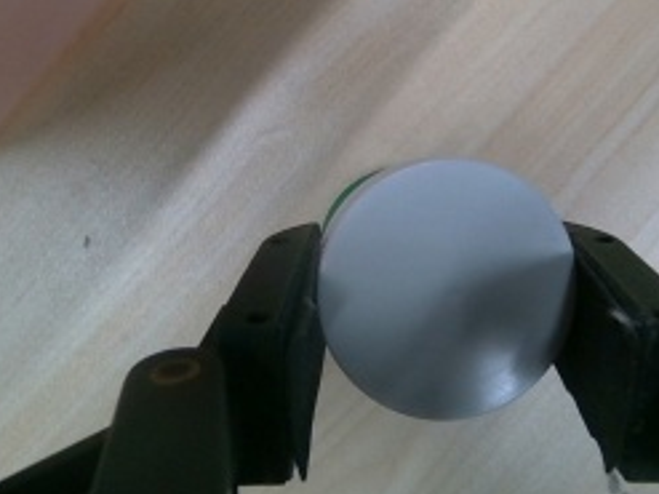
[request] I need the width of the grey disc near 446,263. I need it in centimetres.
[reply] 3.6 centimetres
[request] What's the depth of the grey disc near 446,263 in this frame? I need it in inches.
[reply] 3.2 inches
